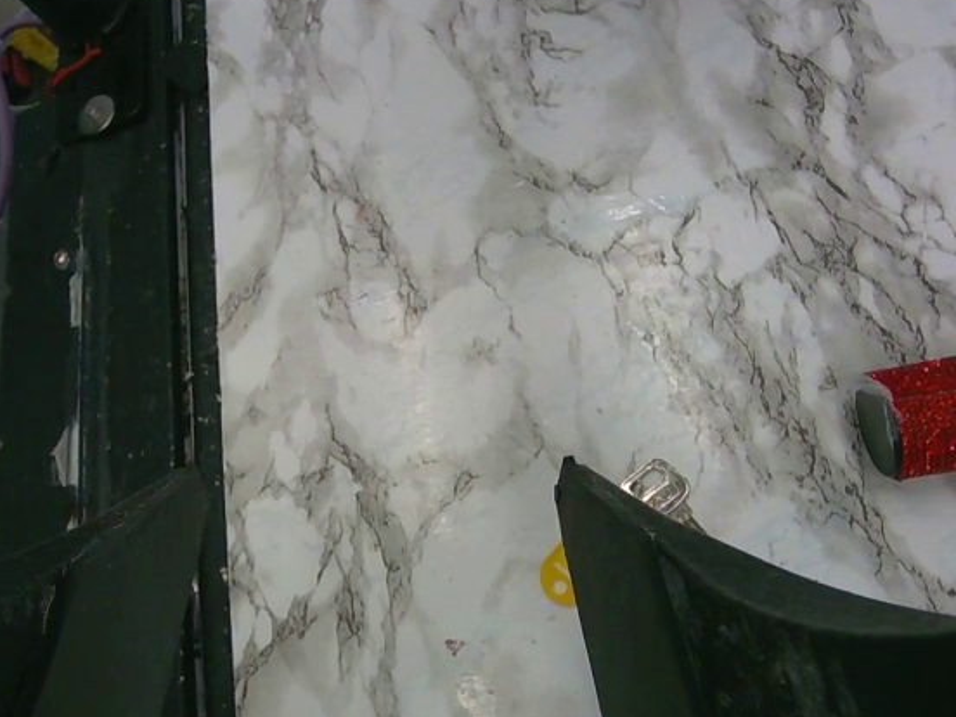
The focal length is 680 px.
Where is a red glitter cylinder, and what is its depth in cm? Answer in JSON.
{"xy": [904, 402], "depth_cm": 22.2}
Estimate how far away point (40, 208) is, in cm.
44.2
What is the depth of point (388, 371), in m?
0.33
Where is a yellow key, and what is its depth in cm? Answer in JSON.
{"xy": [553, 570], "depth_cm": 28.0}
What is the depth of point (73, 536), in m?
0.11
